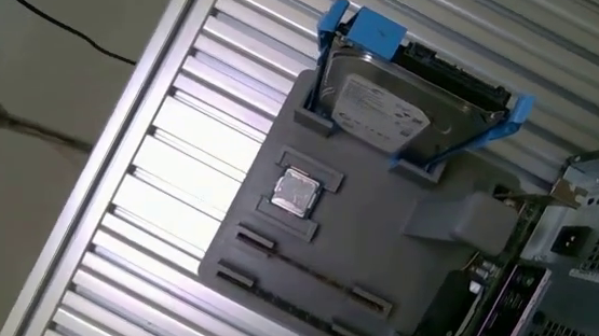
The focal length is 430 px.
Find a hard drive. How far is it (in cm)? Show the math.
Location: (389, 114)
Edges: (327, 60), (476, 134)
Size in pixels = sqrt((476 - 327)**2 + (134 - 60)**2) = 166 px
Real size ~ 9.7 cm
Depth = focal length * real size / size in pixels = 430 * 9.7 / 166 = 25.1 cm
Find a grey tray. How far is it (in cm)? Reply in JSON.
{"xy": [369, 248], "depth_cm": 36.8}
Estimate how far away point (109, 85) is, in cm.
113.5
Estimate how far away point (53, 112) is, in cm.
114.3
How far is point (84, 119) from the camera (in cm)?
113.6
